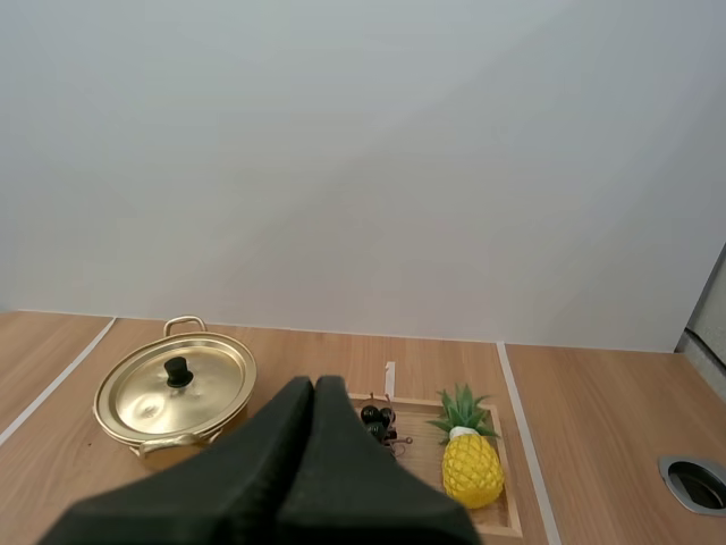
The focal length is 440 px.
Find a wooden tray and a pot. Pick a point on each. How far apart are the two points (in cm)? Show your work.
Wooden tray: at (495, 521), depth ~ 42.3 cm
Pot: at (179, 391), depth ~ 47.5 cm
Gap in the image plane ~ 34.5 cm
Depth gap = 47.5 - 42.3 = 5.2 cm
Total distance = sqrt(gap in the image plane**2 + depth gap**2) = sqrt(34.5**2 + 5.2**2) = 34.9 cm
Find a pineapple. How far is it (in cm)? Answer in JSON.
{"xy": [472, 468], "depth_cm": 41.1}
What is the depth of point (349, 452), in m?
0.075
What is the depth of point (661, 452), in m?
0.500
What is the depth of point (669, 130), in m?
0.496
